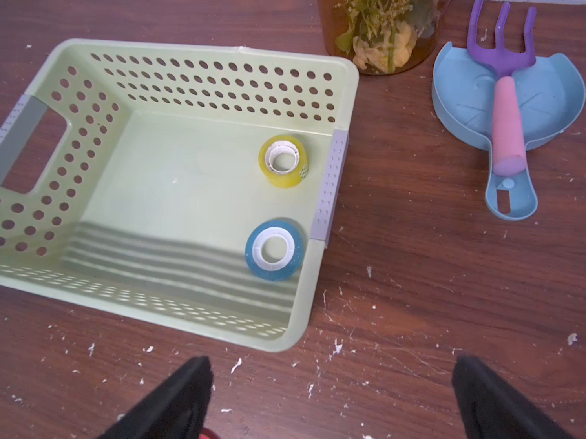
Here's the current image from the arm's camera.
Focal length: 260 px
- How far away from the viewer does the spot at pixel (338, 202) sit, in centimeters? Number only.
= 27.1
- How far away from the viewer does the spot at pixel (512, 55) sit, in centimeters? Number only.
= 27.1
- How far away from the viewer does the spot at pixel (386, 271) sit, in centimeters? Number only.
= 23.7
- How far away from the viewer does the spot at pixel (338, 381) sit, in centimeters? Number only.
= 21.7
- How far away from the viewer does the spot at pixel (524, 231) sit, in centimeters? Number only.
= 22.3
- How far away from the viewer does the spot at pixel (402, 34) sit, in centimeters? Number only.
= 26.9
